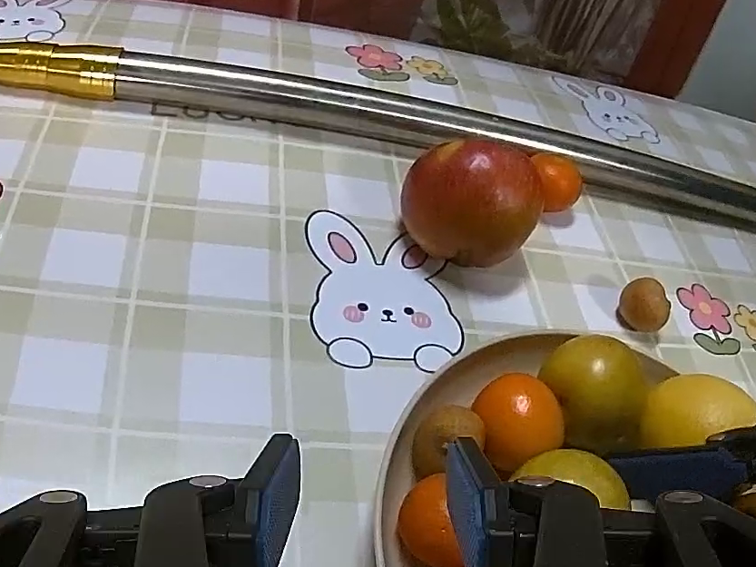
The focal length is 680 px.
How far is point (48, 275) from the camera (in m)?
0.266
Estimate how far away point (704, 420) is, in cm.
24.3
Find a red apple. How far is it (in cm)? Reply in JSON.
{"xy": [470, 195], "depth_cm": 30.5}
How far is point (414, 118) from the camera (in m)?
0.381
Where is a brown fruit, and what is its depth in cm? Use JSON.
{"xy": [642, 301], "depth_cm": 33.1}
